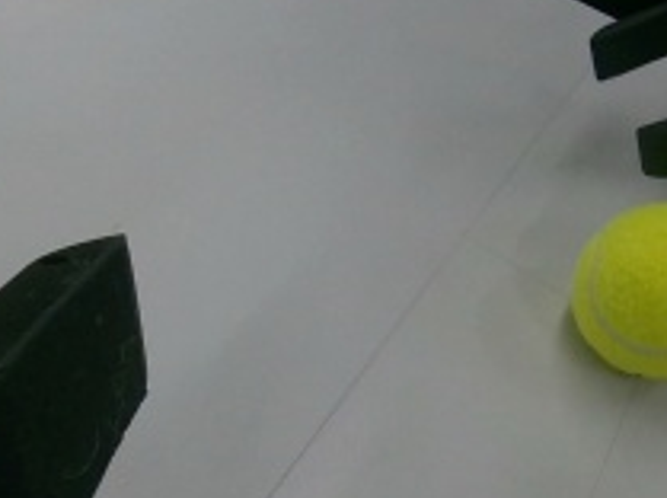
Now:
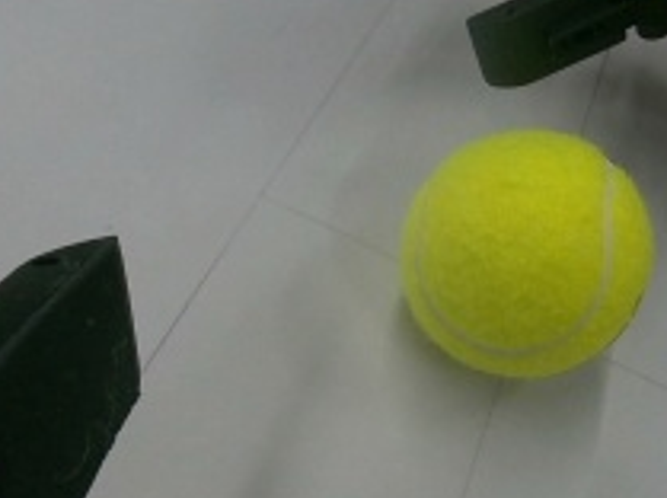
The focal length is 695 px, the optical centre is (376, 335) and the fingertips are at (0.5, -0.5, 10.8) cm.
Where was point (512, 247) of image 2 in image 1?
[665, 275]
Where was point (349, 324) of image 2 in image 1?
[526, 331]
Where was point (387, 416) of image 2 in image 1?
[553, 397]
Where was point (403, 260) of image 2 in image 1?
[573, 287]
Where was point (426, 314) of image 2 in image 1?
[591, 323]
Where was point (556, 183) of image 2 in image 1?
out of view
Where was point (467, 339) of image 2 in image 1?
[623, 341]
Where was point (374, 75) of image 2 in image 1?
[545, 161]
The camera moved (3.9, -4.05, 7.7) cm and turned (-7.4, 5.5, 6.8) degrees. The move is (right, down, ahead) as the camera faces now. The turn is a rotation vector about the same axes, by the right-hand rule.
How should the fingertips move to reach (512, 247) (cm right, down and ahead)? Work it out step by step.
Match in image 1: (665, 275)
Lens distortion: small
With the camera's turn undone = (665, 275) rotated by (7.4, -5.5, -6.8) degrees = (581, 157)
Disparity in y = 157 - 247 = -90 px
Pixels from centre = 157 - 335 = -178 px
Depth = (focal length × move down - pixels from centre × move ahead) / disparity = (695 × (-4.05) - (-178) × 7.7) / (-90) = (-2814.75 - (-1370.6)) / (-90) = -1444.15 / (-90) = 16.0 cm
Right of the camera = (x - centre x) × depth / focal length = (512 - 376) × 16.0 / 695 = 3.1 cm
Down from the camera = (y - centre y) × depth / focal length = (247 - 335) × 16.0 / 695 = -2.0 cm
From the fingertips = (right, down, depth) - fingertips = (3.1, -2.0, 16.0) - (0.5, -0.5, 10.8) = (2.6, -1.5, 5.2) cm
If I closed now, would that point be between the fingertips? no
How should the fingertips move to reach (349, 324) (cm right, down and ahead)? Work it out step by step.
Match in image 1: (526, 331)
Lens distortion: small
With the camera's turn undone = (526, 331) rotated by (7.4, -5.5, -6.8) degrees = (452, 228)
Disparity in x = 452 - 349 = 103 px
Pixels from centre = 452 - 376 = 76 px
Depth = (focal length × move right - pixels from centre × move ahead) / disparity = (695 × 3.9 - 76 × 7.7) / 103 = (2710.5 - 585.2) / 103 = 2125.3 / 103 = 20.6 cm
Right of the camera = (x - centre x) × depth / focal length = (349 - 376) × 20.6 / 695 = -0.8 cm
Down from the camera = (y - centre y) × depth / focal length = (324 - 335) × 20.6 / 695 = -0.3 cm
From the fingertips = (right, down, depth) - fingertips = (-0.8, -0.3, 20.6) - (0.5, -0.5, 10.8) = (-1.3, 0.2, 9.8) cm
If I closed now, would that point be between the fingertips? no
